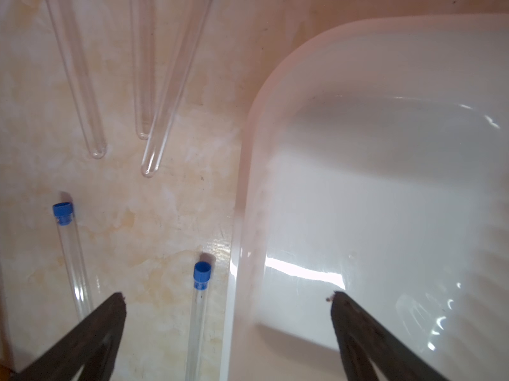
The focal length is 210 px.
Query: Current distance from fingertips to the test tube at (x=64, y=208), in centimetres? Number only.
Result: 20.4
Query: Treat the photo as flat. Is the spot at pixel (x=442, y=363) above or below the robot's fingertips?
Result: below
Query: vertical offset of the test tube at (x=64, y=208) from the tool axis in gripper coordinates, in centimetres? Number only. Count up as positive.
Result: -2.8
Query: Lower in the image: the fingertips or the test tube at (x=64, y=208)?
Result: the fingertips
